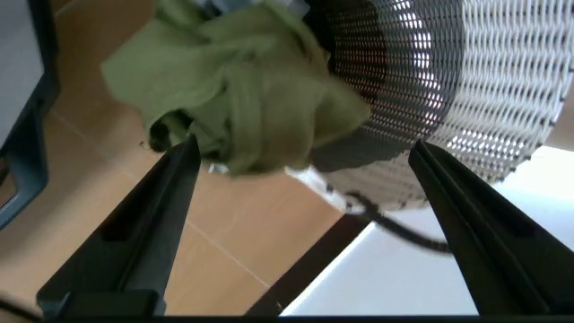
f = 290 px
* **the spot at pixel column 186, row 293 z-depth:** 77 cm.
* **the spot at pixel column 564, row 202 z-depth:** 64 cm.
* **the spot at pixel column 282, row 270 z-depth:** 88 cm.
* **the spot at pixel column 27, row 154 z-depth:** 32 cm.
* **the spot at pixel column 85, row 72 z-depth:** 51 cm.
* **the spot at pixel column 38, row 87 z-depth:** 30 cm.
